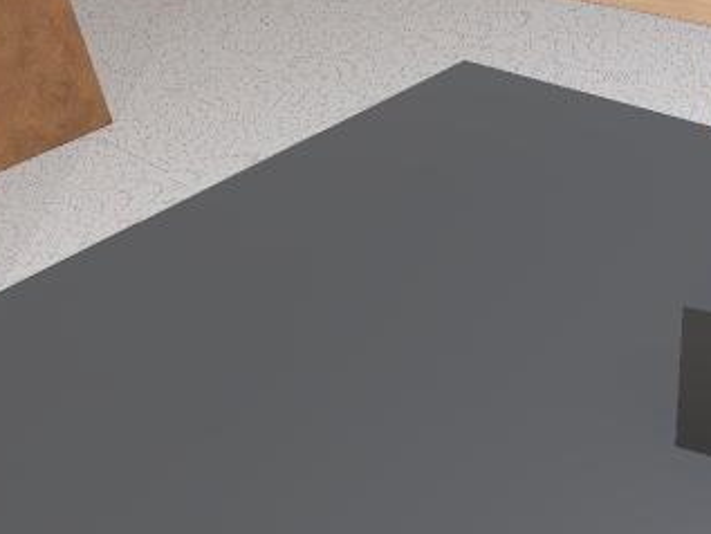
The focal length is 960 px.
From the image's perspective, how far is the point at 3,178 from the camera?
8.177ft

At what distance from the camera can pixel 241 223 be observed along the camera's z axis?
36.8 centimetres

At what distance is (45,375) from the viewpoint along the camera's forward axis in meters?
0.305

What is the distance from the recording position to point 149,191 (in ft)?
7.548

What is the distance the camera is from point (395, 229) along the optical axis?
1.132ft

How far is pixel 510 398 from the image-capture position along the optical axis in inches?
10.19

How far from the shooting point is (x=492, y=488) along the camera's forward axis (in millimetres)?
232
